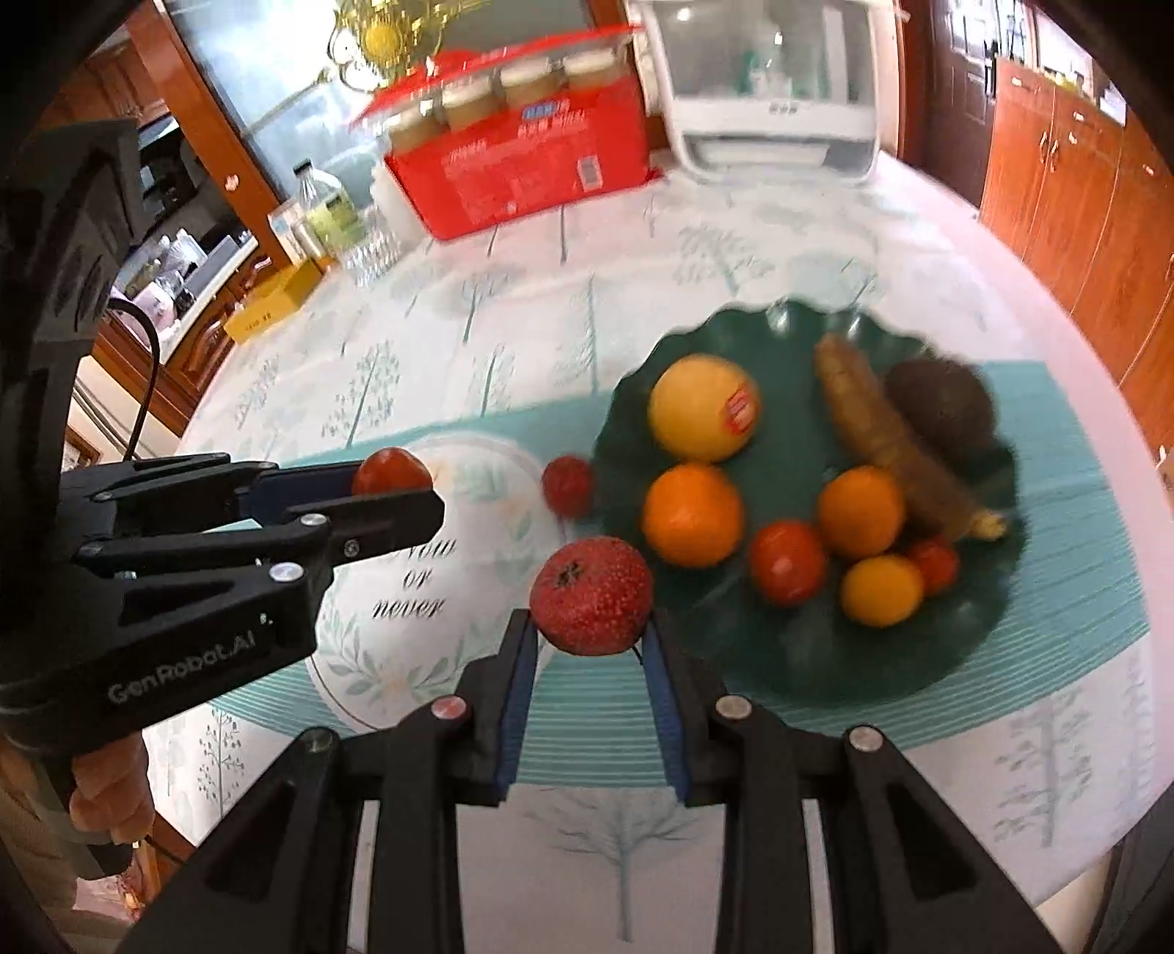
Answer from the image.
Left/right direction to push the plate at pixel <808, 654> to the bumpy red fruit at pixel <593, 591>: left.
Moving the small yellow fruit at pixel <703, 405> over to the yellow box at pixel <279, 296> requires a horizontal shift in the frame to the left.
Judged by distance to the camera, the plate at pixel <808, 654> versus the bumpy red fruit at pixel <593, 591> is farther.
